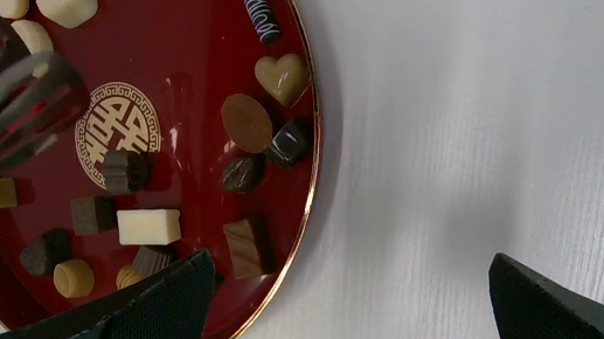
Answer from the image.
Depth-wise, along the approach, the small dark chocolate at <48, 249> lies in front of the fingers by 9 cm.
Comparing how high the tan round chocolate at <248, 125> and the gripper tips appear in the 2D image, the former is higher.
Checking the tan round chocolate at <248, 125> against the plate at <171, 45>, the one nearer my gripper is the tan round chocolate.
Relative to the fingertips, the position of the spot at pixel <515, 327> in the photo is lower.
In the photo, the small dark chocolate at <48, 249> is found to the left of the gripper.
